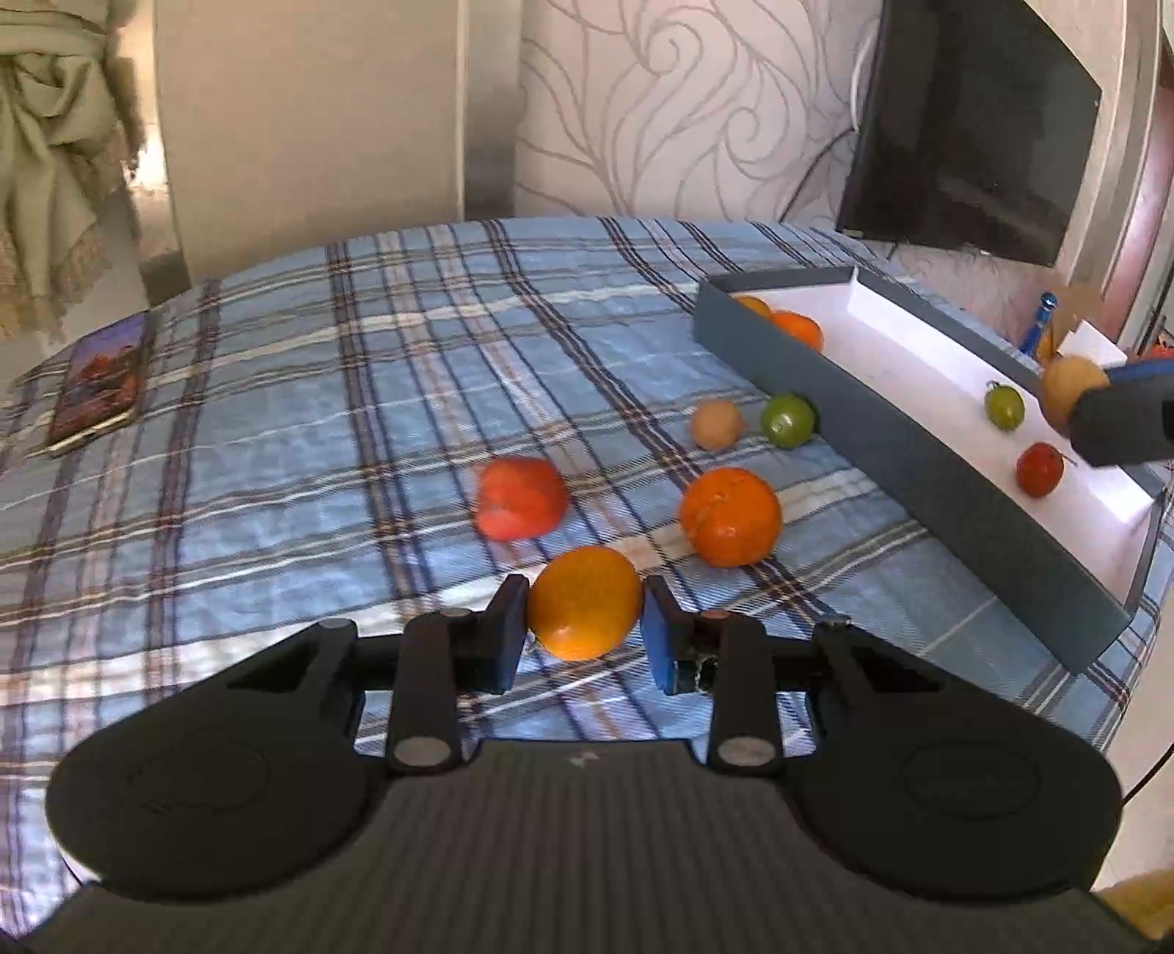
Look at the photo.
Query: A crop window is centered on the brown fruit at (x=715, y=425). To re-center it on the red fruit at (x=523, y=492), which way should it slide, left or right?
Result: Left
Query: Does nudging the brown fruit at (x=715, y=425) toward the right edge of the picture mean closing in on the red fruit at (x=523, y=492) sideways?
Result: No
